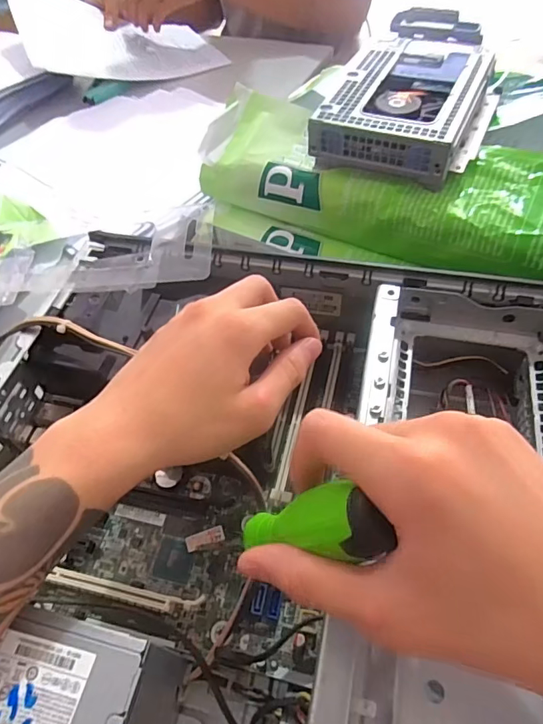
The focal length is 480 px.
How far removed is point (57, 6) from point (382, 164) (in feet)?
2.55

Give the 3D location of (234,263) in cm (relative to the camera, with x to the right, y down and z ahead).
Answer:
(-2.8, -7.5, 36.1)

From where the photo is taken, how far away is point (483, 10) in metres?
1.41

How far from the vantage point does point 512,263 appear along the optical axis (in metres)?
0.35

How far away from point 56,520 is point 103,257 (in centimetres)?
22.6

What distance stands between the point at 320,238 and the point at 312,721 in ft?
1.15

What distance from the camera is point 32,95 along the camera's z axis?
2.410 feet

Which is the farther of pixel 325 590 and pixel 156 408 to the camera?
pixel 156 408

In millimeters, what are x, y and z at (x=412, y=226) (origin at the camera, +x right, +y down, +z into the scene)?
(112, -108, 378)

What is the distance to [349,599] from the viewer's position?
0.16m

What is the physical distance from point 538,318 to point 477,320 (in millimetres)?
39

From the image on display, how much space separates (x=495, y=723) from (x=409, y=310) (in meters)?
0.24

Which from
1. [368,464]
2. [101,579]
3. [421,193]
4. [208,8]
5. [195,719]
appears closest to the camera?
[368,464]

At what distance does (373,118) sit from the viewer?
369 mm

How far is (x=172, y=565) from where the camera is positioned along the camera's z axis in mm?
307

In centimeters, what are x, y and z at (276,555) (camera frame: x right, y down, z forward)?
(0.2, 7.5, 18.5)

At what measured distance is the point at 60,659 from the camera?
0.662 feet

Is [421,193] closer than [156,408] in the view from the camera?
No

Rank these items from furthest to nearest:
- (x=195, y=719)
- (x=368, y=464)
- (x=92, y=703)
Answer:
1. (x=195, y=719)
2. (x=92, y=703)
3. (x=368, y=464)

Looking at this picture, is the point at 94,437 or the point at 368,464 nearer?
the point at 368,464

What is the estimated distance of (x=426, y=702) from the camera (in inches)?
8.10

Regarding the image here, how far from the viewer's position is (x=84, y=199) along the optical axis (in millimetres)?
558

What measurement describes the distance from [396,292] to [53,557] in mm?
257
